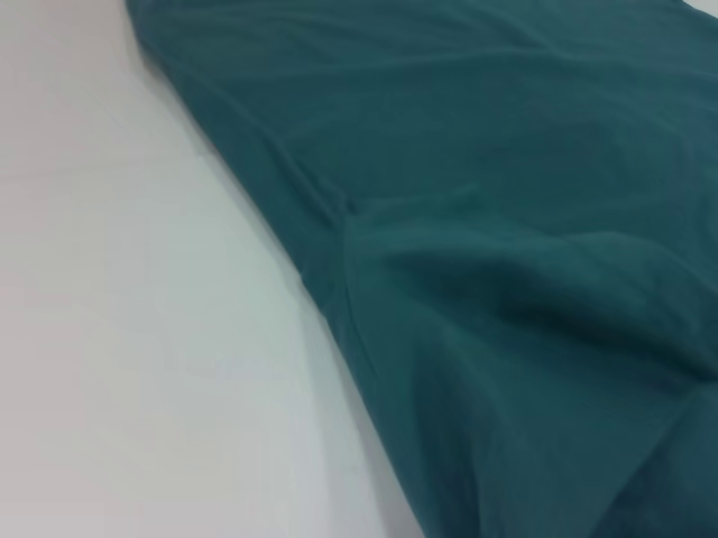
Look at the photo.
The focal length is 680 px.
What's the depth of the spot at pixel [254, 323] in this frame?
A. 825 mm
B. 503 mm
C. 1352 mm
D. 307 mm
D. 307 mm
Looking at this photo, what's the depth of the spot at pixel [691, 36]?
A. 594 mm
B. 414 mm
A. 594 mm
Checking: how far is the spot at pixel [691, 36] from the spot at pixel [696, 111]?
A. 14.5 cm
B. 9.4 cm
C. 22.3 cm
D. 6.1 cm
A. 14.5 cm
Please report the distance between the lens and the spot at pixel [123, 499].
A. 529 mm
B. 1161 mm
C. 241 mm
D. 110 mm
C. 241 mm
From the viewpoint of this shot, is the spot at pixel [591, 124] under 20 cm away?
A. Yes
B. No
B. No
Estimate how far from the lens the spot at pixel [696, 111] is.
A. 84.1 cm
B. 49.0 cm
B. 49.0 cm
